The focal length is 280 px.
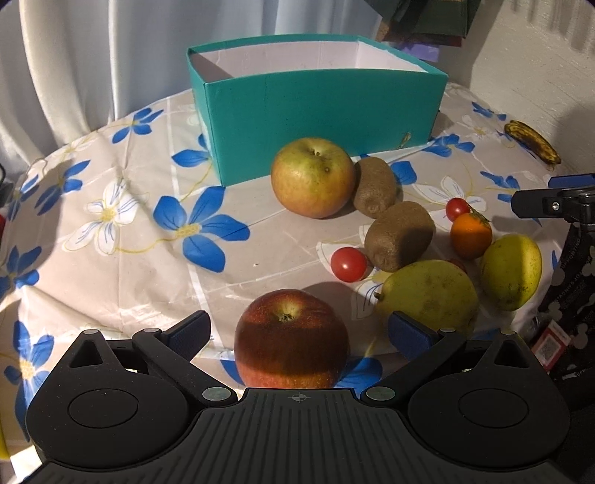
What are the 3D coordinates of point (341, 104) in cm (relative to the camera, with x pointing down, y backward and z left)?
(-13.7, -24.2, -4.3)

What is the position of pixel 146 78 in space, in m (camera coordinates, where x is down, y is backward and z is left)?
(-0.292, -0.368, 0.264)

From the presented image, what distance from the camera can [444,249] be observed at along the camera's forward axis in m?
0.23

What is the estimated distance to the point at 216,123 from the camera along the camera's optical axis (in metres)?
0.21

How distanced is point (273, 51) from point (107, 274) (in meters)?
0.37

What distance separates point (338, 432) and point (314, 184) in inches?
6.98

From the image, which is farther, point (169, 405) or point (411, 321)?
point (411, 321)

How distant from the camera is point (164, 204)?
0.25 m

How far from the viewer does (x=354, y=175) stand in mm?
219

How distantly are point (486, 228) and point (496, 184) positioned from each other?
16.3cm

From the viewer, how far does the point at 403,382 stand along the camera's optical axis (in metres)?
0.07

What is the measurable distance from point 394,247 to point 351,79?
161 millimetres

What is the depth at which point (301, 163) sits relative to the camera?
0.20m

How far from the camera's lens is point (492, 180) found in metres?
0.30

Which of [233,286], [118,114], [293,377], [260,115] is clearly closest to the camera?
[293,377]

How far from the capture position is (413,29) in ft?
1.26

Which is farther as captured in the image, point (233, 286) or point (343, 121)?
point (343, 121)

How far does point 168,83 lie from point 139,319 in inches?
17.18

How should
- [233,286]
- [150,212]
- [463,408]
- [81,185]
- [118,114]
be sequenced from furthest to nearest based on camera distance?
[118,114] → [81,185] → [150,212] → [233,286] → [463,408]

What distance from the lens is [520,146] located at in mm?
390

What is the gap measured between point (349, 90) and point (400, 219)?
0.13m

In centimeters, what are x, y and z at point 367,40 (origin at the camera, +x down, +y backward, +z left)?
(-33.7, -35.5, -11.4)

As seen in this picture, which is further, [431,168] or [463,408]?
[431,168]
